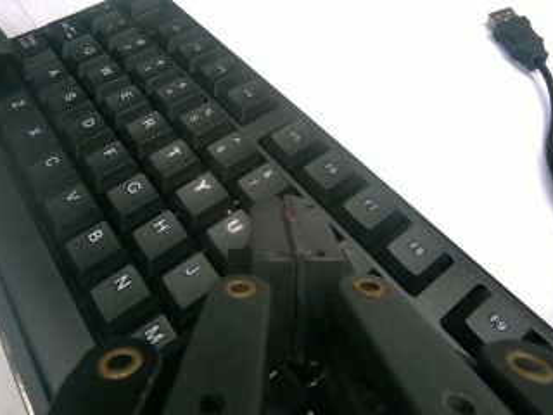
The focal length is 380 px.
> Which one is closer to the lens, the surface at x=308, y=76 or the surface at x=44, y=137, in this image?
the surface at x=44, y=137
> How far are the surface at x=272, y=127 and the surface at x=44, y=137 from each other?
about 0.087 metres
> What's nearer the camera in this picture, the surface at x=324, y=159 or the surface at x=462, y=159?
the surface at x=324, y=159
> What is the depth value of the surface at x=272, y=127?
about 0.146 metres
